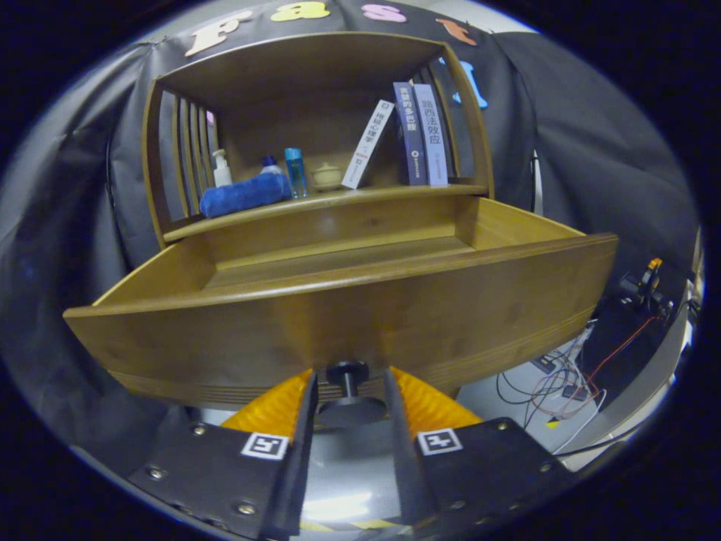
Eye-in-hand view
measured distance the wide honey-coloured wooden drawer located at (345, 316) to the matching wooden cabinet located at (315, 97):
70.6 centimetres
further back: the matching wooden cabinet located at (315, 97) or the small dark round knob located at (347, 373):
The matching wooden cabinet
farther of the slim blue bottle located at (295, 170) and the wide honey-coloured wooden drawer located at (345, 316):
The slim blue bottle
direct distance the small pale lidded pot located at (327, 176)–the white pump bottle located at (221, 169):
26.0 centimetres
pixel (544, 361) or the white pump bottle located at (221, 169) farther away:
Pixel (544, 361)
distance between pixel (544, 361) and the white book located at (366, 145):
114.7 centimetres
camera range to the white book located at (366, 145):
44.6 centimetres
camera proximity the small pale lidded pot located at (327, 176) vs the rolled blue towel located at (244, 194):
The rolled blue towel
